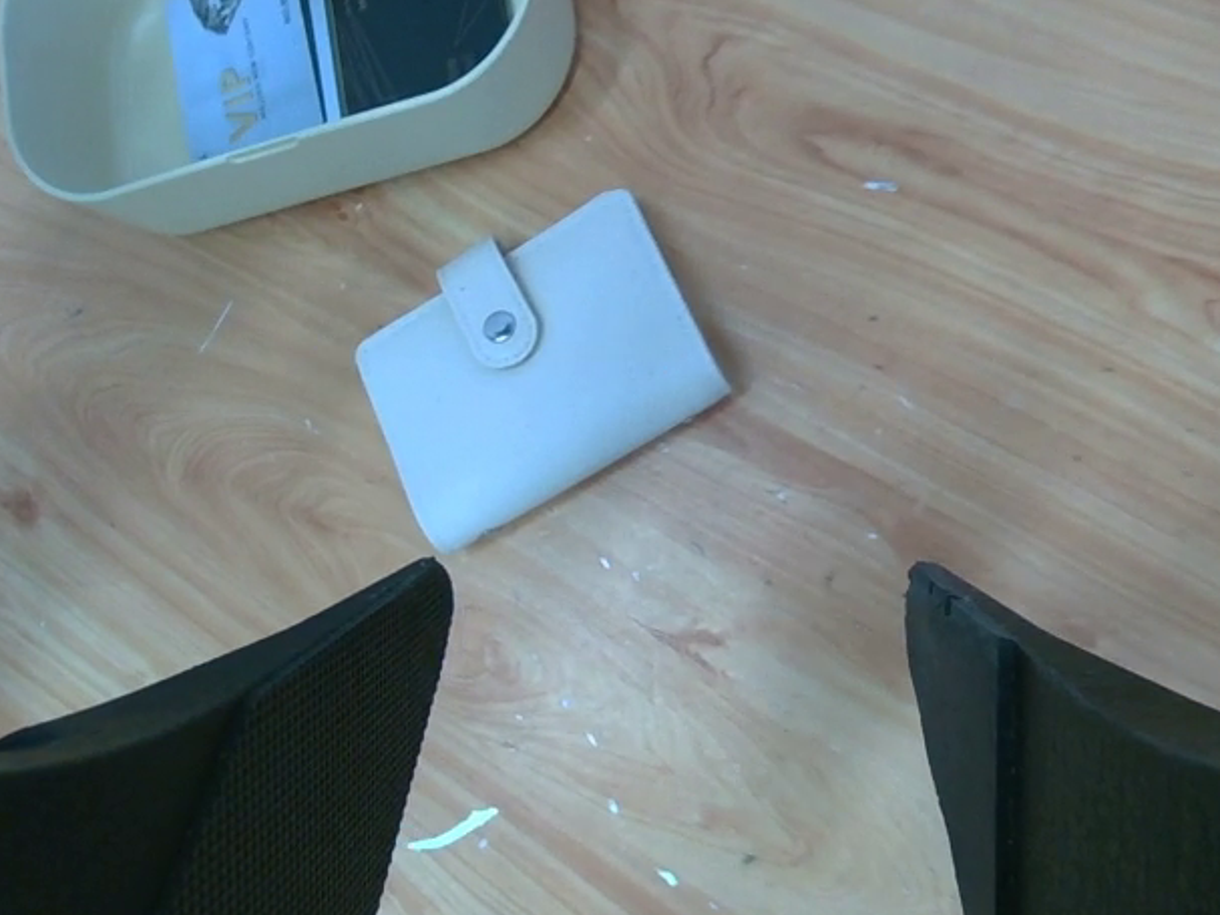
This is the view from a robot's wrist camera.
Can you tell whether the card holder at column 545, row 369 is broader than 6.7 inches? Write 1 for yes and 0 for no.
0

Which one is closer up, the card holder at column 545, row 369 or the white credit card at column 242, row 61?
The card holder.

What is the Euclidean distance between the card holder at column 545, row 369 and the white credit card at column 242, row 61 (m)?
0.167 meters.

